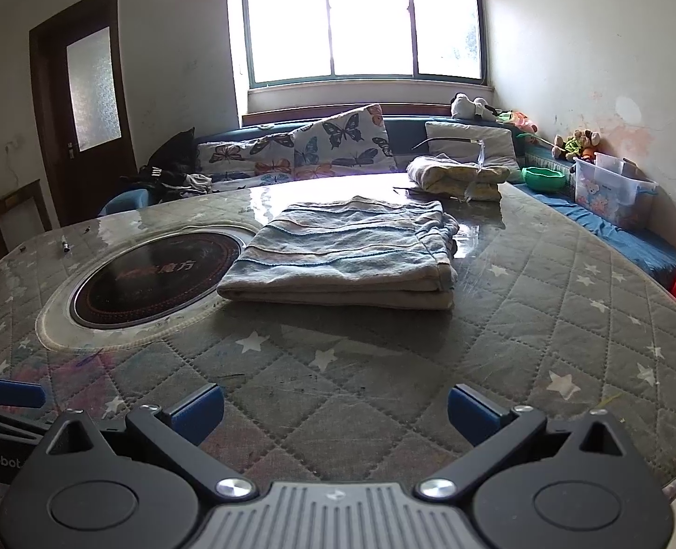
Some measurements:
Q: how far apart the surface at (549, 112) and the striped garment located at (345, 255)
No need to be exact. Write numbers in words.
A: Two hundred forty-seven centimetres
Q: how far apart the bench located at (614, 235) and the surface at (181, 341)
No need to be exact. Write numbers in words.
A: One hundred sixty-three centimetres
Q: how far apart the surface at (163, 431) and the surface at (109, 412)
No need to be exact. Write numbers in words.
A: Eighteen centimetres
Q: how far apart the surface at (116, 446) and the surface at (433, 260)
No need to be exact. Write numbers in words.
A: Twenty-four centimetres
